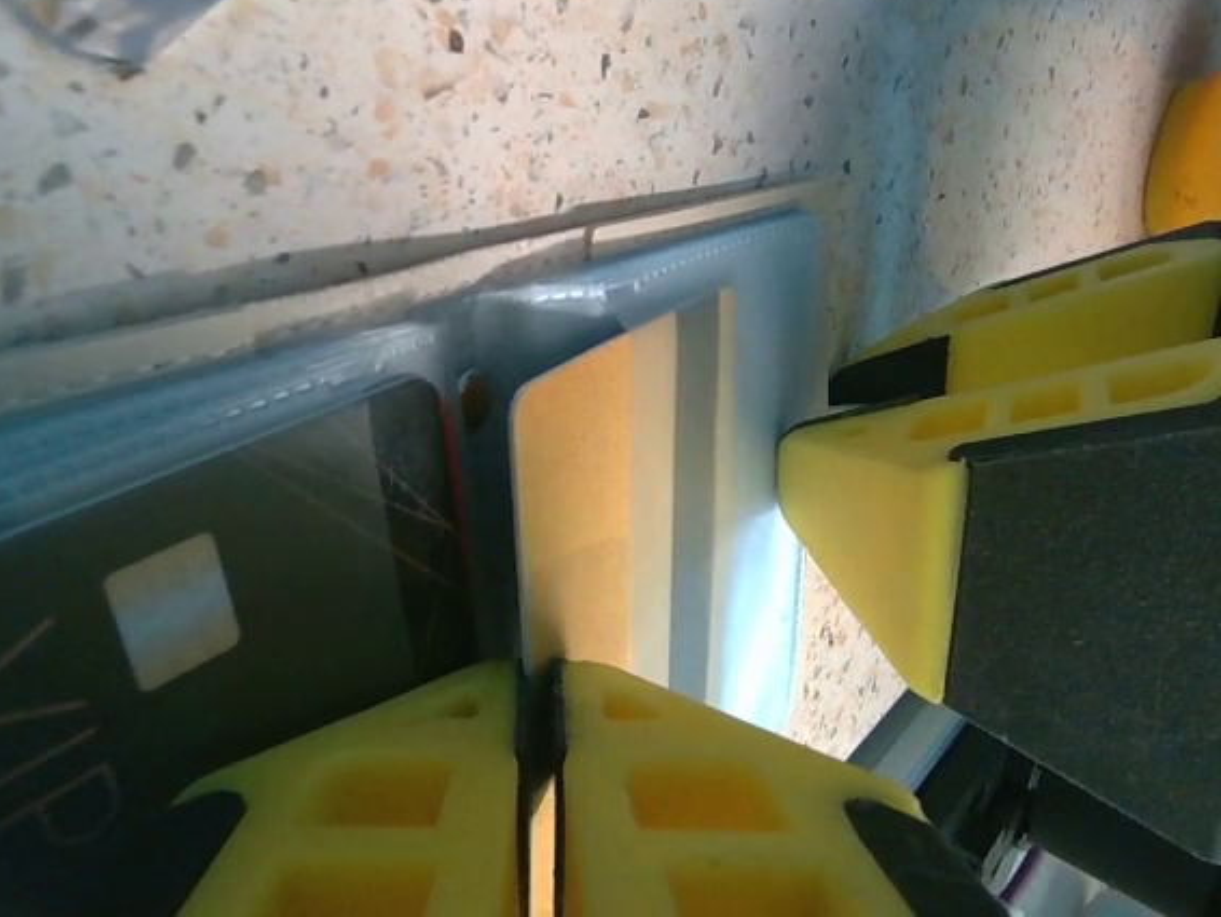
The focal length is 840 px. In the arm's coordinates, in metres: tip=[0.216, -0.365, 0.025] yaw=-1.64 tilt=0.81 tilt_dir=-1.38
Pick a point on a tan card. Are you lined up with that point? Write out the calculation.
Tan card: at (596, 486)
Spot straight below the gripper: (487, 671)
Offset right in the image ~ 0.015 m
Offset up in the image ~ 0.021 m
Image right, in the arm's axes = (cos(yaw), sin(yaw)) = (cos(-1.64), sin(-1.64)) = (-0.069, -0.998)
Image up, in the arm's axes = (-sin(yaw), cos(yaw)) = (0.998, -0.069)
Move = offset right * image right + offset up * image up = 0.015 * (-0.069, -0.998) + 0.021 * (0.998, -0.069) = (0.020, -0.016) m
Goal = tip + move = (0.216, -0.365) + (0.020, -0.016) = (0.236, -0.381) m
Length of the move = sqrt(0.020**2 + (-0.016)**2) = 0.026 m
Lined up (within 0.02 m)? 0.026 >= 0.02, so no
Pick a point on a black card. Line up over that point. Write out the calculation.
Black card: at (165, 616)
Spot straight below the gripper: (487, 671)
Offset right in the image ~ -0.035 m
Offset up in the image ~ 0.023 m
Image right, in the arm's axes = (cos(yaw), sin(yaw)) = (cos(-1.64), sin(-1.64)) = (-0.069, -0.998)
Image up, in the arm's axes = (-sin(yaw), cos(yaw)) = (0.998, -0.069)
Move = offset right * image right + offset up * image up = -0.035 * (-0.069, -0.998) + 0.023 * (0.998, -0.069) = (0.025, 0.033) m
Goal = tip + move = (0.216, -0.365) + (0.025, 0.033) = (0.241, -0.332) m
Length of the move = sqrt(0.025**2 + 0.033**2) = 0.041 m
Lined up before moving (within 0.02 m)? 0.041 >= 0.02, so no
